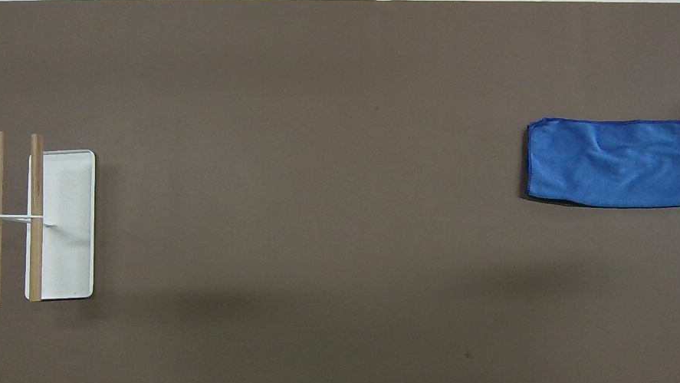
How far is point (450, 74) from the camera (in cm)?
88.2
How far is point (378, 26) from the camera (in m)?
0.89
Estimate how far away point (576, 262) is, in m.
0.85
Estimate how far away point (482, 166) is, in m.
0.87
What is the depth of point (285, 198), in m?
0.86
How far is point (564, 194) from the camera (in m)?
0.84
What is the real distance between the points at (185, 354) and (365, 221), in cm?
35.7
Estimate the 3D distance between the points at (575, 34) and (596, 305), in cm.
45.3
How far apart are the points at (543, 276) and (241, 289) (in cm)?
48.6
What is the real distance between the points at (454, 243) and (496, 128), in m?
0.21
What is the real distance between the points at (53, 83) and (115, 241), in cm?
29.3
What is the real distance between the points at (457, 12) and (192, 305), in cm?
65.5
